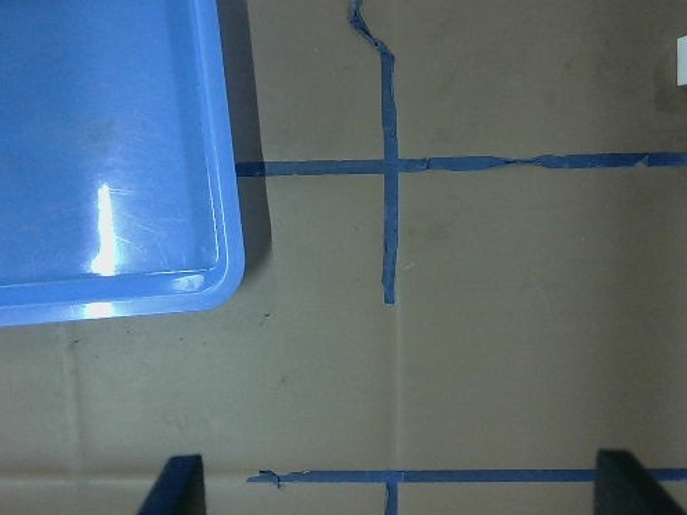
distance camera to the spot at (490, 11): 43.6 cm
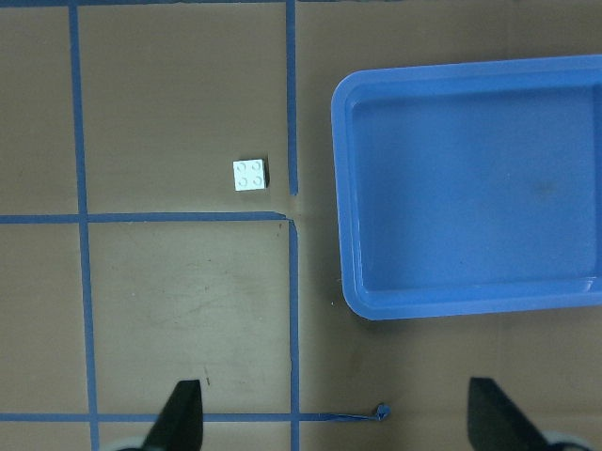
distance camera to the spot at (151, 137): 49.1 cm
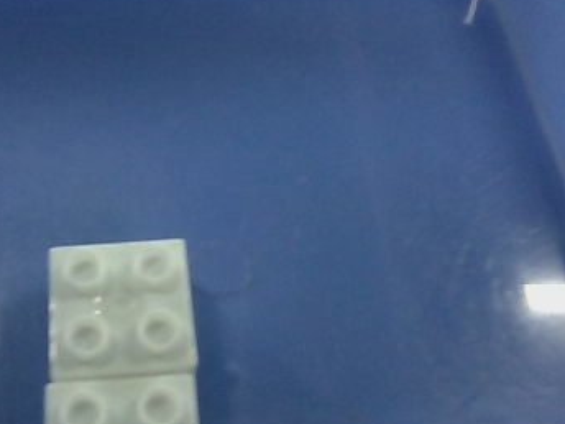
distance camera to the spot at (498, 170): 24.2 cm
